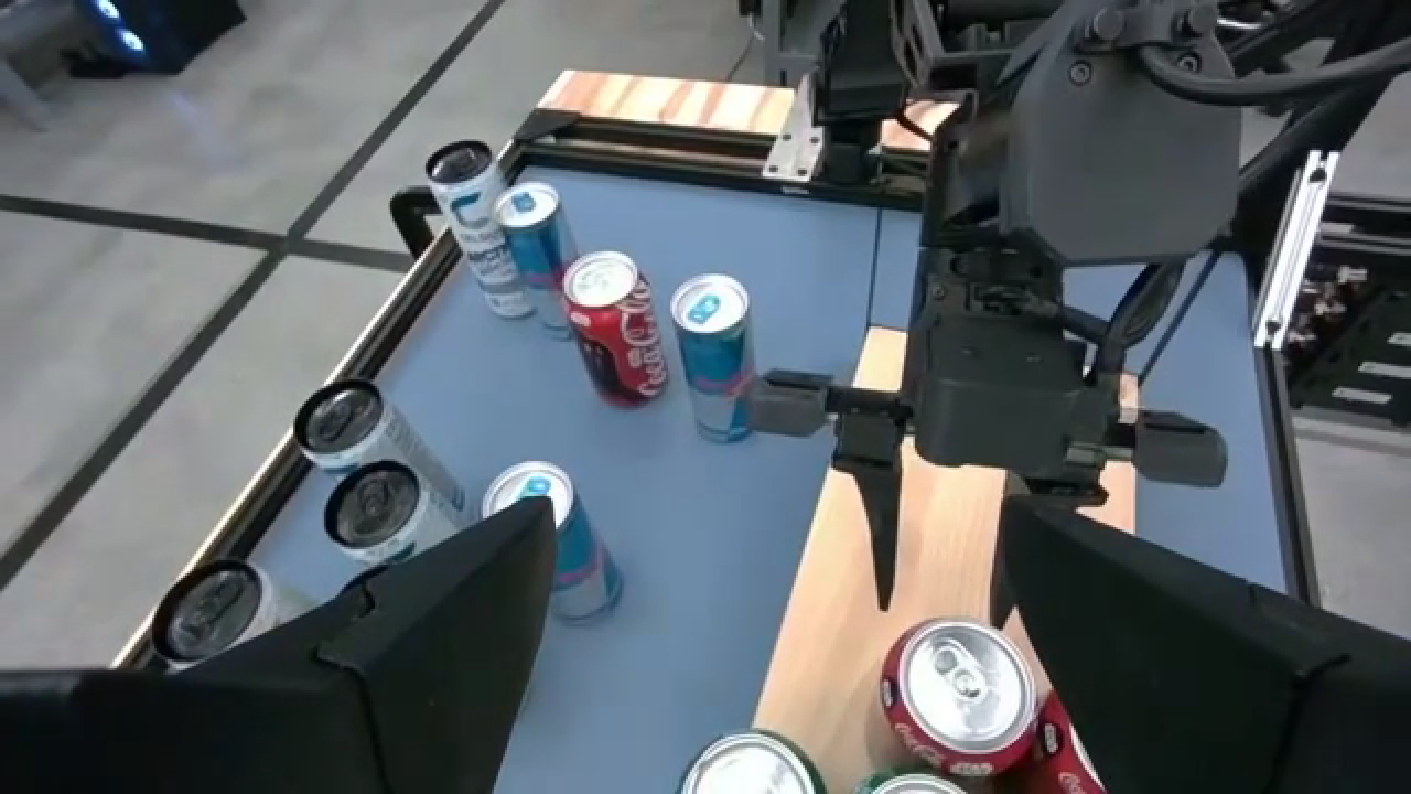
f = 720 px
To get to the Coke can @ (957, 676), which way along the depth axis does the silver can @ (464, 168) move, closer to the camera or farther from it? Format: JSON
Answer:
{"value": "closer"}
is the blue-topped can @ (713, 298) narrow enough for a gripper opening of 0.81 inches? Format: JSON
Answer:
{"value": false}
if the fingers only open to 1 inch, is the red cola can @ (605, 283) too wide for them? Format: JSON
Answer:
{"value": true}
